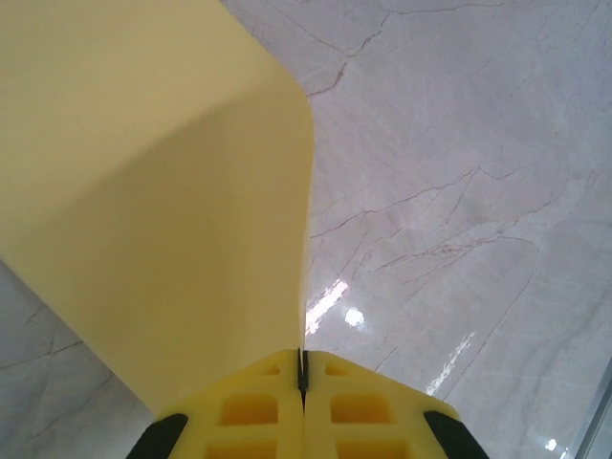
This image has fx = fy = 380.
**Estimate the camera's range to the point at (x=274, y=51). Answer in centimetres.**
14.0 centimeters

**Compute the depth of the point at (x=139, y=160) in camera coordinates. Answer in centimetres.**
11.5 centimeters

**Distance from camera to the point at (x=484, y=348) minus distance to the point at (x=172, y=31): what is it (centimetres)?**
6.1 centimeters

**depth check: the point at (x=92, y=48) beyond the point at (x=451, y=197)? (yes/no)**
no

